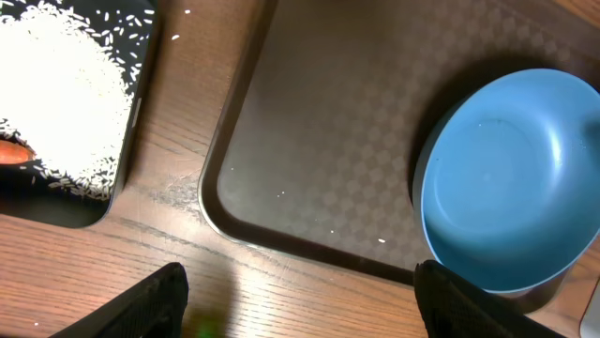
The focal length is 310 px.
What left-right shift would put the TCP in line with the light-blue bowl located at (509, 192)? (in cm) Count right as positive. +22.1
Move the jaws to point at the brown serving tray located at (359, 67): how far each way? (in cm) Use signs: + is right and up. (+5.1, +3.5)
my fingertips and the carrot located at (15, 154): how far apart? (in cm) 26.0
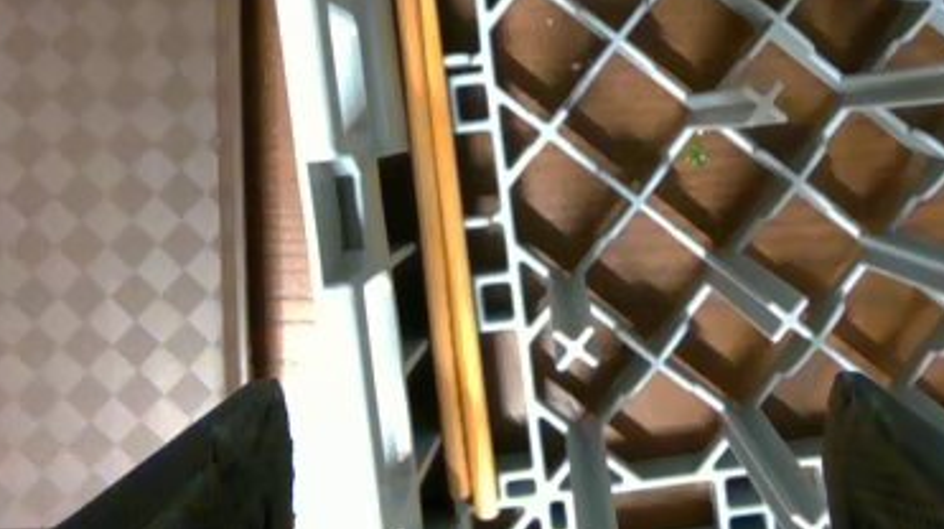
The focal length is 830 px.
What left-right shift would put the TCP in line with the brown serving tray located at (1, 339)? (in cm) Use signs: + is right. -19.6
